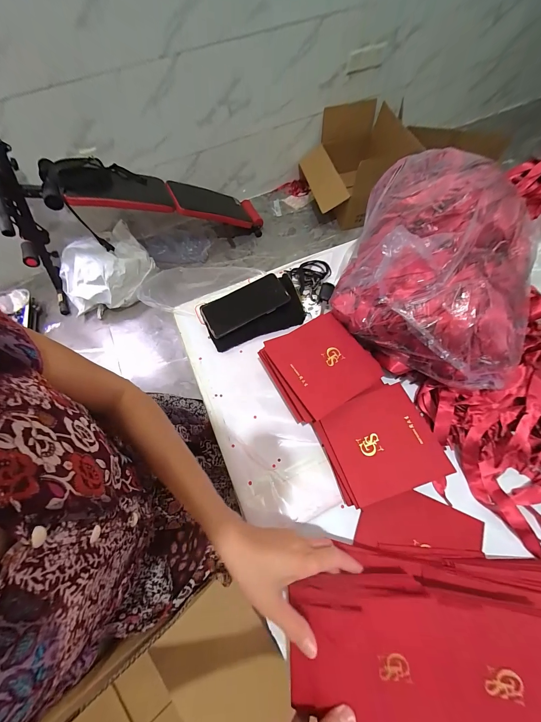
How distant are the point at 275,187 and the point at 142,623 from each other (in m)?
2.185

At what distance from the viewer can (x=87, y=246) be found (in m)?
1.429

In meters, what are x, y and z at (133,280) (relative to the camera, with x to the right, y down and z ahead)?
(-0.820, -0.475, 1.544)

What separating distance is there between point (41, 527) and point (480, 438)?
52.2cm

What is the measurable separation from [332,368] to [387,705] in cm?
37.4

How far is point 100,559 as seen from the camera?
0.709 feet

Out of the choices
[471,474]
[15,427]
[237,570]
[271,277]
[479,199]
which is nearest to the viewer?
[15,427]

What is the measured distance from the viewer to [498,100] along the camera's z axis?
72.03 inches

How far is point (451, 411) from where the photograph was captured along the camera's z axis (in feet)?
1.367

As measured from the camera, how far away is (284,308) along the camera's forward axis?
1.694 ft

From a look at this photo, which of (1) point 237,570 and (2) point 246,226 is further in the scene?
(2) point 246,226

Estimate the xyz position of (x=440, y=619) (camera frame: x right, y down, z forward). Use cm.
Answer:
(16.9, 25.9, 26.7)

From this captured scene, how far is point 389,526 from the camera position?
379mm

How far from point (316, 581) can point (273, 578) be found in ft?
0.230

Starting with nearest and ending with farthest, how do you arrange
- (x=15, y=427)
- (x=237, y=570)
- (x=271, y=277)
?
(x=15, y=427), (x=237, y=570), (x=271, y=277)

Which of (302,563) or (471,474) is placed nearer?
(302,563)

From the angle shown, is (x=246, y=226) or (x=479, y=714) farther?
(x=246, y=226)

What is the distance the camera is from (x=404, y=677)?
0.266m

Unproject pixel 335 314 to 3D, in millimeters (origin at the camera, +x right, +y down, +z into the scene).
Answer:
(107, -76, 444)

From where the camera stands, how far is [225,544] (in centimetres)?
26.7

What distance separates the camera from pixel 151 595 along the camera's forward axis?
14.23 inches

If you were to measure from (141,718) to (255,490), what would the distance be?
63.4cm

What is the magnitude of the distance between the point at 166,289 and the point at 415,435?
64.6 cm
